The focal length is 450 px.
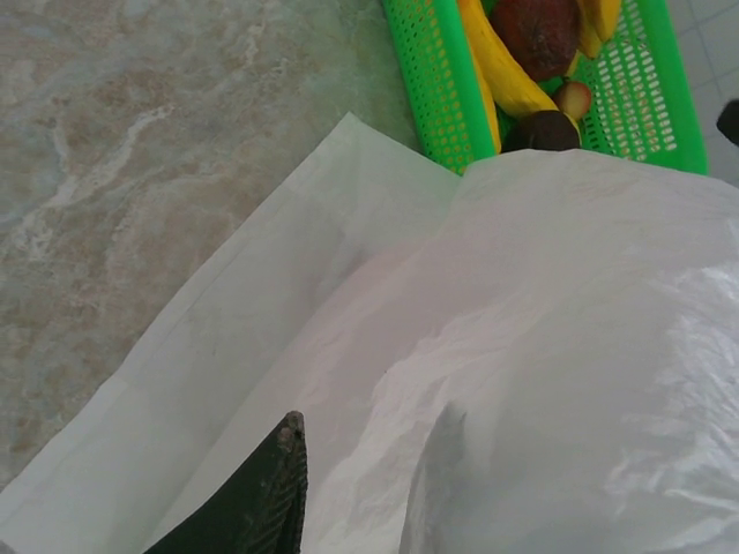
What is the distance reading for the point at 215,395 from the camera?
266mm

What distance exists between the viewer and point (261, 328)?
28.5 cm

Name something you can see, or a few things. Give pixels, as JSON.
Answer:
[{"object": "bag", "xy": [554, 346]}]

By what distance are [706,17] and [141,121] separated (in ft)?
2.322

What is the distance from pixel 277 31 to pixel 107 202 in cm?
17.2

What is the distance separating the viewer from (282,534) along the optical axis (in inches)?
3.10

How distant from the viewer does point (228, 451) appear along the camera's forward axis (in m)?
0.257

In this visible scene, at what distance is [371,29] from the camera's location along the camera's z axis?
0.363m

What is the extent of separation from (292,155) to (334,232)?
0.060m

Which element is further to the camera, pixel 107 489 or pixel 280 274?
pixel 280 274

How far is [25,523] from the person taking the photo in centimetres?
21.7

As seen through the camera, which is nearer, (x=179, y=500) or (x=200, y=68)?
(x=179, y=500)

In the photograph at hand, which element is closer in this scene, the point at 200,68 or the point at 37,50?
the point at 37,50

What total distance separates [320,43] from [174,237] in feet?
0.608

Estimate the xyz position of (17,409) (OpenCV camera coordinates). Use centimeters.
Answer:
(-17.4, 6.4, 22.2)

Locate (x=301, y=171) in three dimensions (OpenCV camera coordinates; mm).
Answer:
(-46, -75, 315)

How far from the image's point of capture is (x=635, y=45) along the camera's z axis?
15.96 inches

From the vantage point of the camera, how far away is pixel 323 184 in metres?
0.321
